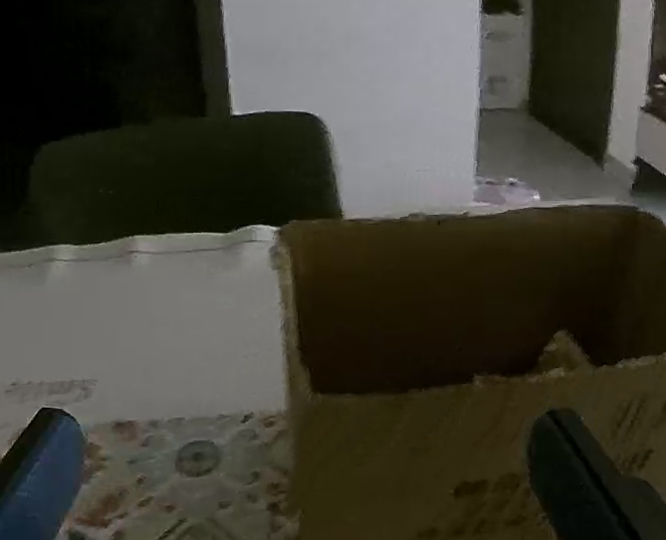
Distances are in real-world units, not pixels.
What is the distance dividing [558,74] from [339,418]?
3291 mm

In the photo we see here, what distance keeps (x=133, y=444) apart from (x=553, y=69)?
3.28 meters

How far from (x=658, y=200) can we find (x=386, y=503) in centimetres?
248.8

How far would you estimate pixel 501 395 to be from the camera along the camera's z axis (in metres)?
0.22

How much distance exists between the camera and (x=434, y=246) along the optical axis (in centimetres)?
35.3

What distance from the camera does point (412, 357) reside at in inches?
15.38

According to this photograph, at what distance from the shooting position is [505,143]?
309.0cm

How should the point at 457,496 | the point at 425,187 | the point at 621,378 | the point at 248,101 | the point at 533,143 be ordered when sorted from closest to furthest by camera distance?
the point at 621,378 < the point at 457,496 < the point at 248,101 < the point at 425,187 < the point at 533,143

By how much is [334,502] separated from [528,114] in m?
3.60

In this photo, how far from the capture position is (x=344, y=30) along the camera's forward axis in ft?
4.30

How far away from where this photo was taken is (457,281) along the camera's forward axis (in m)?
0.37

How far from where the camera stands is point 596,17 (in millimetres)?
2596

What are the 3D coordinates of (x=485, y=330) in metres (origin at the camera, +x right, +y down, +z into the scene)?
(0.098, 0.039, 0.387)

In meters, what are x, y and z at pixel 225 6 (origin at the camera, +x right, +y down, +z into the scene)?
(-0.232, -0.576, 1.236)

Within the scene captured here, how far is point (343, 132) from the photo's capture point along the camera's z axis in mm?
1438

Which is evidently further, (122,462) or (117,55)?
(117,55)

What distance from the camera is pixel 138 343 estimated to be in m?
0.50

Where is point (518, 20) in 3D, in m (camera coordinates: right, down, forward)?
(1.090, -1.439, 3.238)

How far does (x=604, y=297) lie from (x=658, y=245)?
60 mm

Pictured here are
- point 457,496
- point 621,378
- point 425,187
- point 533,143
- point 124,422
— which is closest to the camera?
point 621,378

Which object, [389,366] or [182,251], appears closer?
[389,366]

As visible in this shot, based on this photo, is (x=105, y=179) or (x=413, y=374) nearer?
(x=413, y=374)

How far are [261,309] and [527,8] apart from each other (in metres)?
3.36
